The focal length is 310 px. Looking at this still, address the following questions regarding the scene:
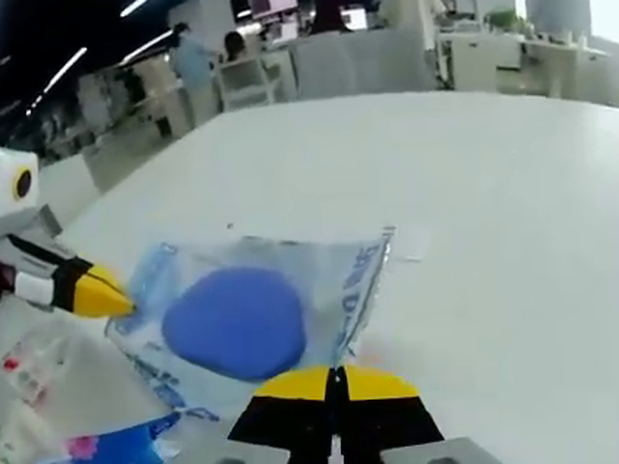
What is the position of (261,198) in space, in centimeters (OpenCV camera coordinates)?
(-6.7, -4.7, 42.5)

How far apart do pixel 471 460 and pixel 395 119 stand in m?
0.60

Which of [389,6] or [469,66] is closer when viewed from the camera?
[389,6]

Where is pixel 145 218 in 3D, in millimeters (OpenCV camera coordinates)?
(-280, -21, 477)

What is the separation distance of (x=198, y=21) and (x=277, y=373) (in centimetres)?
562.5

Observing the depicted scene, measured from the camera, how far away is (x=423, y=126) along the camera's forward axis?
1.662ft

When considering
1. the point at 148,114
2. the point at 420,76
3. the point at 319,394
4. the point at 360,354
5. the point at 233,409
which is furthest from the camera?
the point at 148,114

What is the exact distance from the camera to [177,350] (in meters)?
0.18

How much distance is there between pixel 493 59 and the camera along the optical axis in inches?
79.96

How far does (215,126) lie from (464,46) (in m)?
2.35

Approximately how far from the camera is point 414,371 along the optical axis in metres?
0.18

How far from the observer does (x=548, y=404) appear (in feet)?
0.42

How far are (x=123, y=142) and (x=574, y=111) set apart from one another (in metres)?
5.53

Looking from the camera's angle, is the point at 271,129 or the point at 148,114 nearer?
the point at 271,129

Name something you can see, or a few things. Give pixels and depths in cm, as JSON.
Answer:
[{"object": "pouch", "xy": [246, 318], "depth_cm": 18.1}]

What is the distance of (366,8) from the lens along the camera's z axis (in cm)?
251.2

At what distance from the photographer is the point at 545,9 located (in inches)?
109.58

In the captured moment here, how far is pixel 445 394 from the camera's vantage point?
16.4 centimetres
